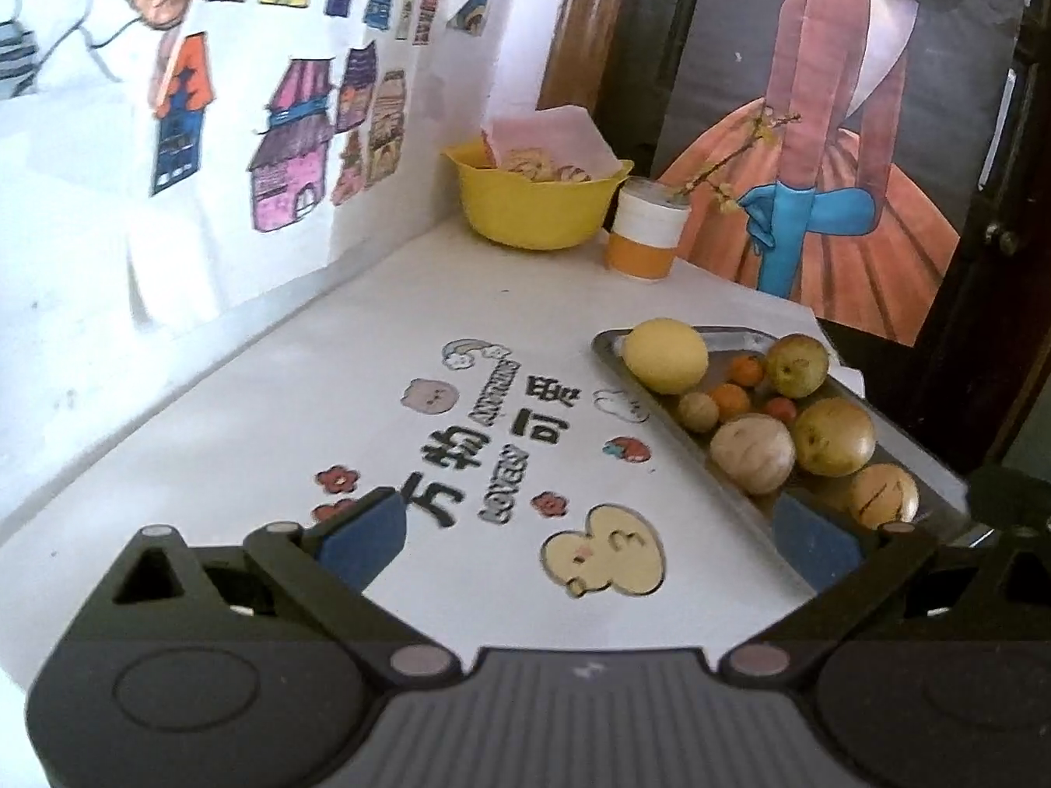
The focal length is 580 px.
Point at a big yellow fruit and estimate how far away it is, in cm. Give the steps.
Position in the image: (664, 355)
Opposite edges: (638, 325), (696, 384)
Size in the image = √((696 − 638)² + (384 − 325)²) = 83 px
Physical size ≈ 5.9 cm
Distance from the camera = focal length × physical size / size in the image = 580 × 5.9 / 83 = 41.2 cm
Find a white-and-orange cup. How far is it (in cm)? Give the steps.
Position in the image: (652, 215)
Opposite edges: (630, 276), (660, 184)
Size in the image = √((660 − 630)² + (276 − 184)²) = 97 px
Physical size ≈ 10.8 cm
Distance from the camera = focal length × physical size / size in the image = 580 × 10.8 / 97 = 64.6 cm
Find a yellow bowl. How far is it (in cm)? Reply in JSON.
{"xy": [517, 211], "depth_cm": 59.1}
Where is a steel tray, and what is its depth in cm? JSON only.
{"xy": [941, 492], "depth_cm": 36.0}
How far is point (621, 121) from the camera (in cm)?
91.7
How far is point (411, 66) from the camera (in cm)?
45.2
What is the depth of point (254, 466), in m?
0.25
